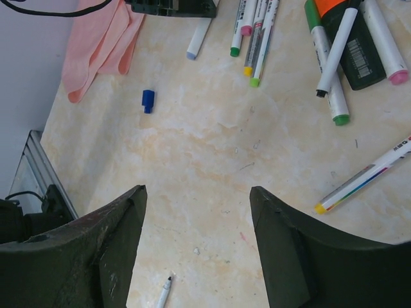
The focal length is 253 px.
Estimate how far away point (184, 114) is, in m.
0.330
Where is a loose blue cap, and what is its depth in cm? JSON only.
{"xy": [148, 101], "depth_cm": 36.3}
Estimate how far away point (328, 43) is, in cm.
22.0
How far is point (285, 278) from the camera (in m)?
0.091
